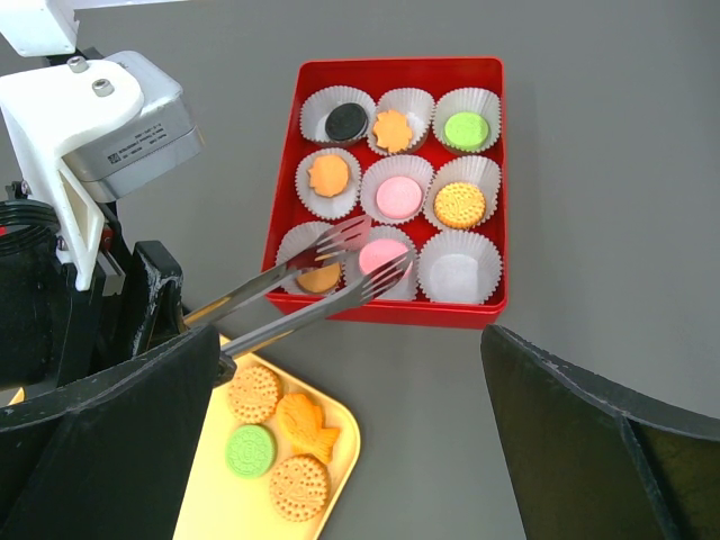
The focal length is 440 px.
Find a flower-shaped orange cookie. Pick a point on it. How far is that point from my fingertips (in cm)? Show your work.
Where the fingertips would meet: pixel (349, 333), depth ≈ 14.9 cm
Flower-shaped orange cookie: pixel (394, 134), depth ≈ 44.8 cm
Forward = object depth - fingertip depth = 44.8 - 14.9 = 29.9 cm
Right of the fingertips ≈ 3.8 cm
Down from the fingertips ≈ -16.2 cm
Straight-line distance = sqrt(forward^2 + right^2 + down^2) = sqrt(29.9^2 + 3.8^2 + (-16.2)^2) = 34.2 cm
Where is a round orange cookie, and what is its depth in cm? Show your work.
Location: (298, 480)
Edge pixels: (270, 488), (329, 488)
Apparent span = 329 - 270 = 59 px
True span ≈ 4.8 cm
Depth = focal length * true span / apparent span = 440 * 4.8 / 59 = 35.8 cm
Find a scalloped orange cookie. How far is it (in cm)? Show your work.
Location: (253, 388)
Edge pixels: (254, 366), (254, 423)
Apparent span = 423 - 366 = 57 px
True span ≈ 4.8 cm
Depth = focal length * true span / apparent span = 440 * 4.8 / 57 = 37.1 cm
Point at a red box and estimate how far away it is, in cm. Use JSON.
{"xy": [439, 75], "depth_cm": 44.2}
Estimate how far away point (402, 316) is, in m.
0.376
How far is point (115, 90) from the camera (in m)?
0.135
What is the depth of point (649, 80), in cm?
45.1
